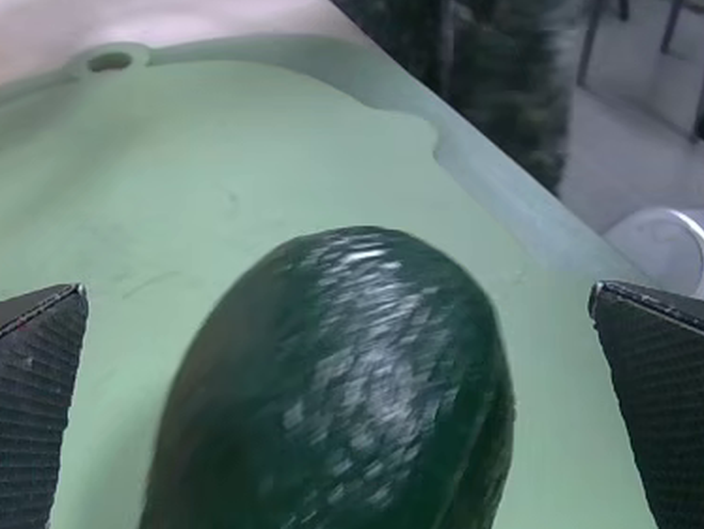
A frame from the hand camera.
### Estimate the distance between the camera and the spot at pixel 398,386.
The depth is 10.4 cm.

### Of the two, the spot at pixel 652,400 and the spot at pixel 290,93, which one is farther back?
The spot at pixel 290,93 is deeper.

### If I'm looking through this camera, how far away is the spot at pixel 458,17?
Around 71.4 cm.

